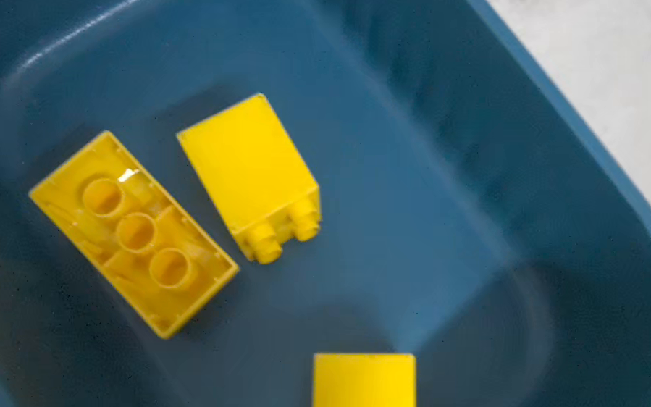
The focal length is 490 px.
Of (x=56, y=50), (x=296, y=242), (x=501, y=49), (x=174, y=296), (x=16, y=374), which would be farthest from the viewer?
(x=56, y=50)

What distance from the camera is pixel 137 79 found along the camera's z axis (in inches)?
8.48

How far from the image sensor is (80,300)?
18.2 cm

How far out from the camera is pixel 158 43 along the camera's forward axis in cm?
22.1

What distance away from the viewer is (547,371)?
0.171 m

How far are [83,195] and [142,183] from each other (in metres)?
0.018

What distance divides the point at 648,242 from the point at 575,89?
112mm

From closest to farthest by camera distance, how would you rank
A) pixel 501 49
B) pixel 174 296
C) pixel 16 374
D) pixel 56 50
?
pixel 16 374, pixel 501 49, pixel 174 296, pixel 56 50

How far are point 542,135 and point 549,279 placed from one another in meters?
0.057

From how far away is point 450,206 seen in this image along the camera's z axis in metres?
0.197

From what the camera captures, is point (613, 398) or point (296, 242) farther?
point (296, 242)

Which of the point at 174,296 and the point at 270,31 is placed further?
the point at 270,31

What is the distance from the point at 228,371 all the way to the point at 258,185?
6.4 cm

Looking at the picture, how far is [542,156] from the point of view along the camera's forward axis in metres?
0.154

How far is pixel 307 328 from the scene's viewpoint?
183mm

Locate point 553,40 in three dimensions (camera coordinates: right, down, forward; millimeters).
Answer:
(110, -73, 228)

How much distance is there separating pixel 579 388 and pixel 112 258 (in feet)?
0.528

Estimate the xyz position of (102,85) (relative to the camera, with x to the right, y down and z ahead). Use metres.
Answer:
(-0.084, -0.041, 0.214)

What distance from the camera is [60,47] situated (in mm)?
215

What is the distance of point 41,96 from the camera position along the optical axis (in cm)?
21.1

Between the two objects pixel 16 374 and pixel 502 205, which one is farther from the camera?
pixel 502 205

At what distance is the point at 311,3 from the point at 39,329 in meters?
0.156

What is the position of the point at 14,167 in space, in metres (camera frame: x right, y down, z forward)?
(-0.109, -0.010, 0.200)
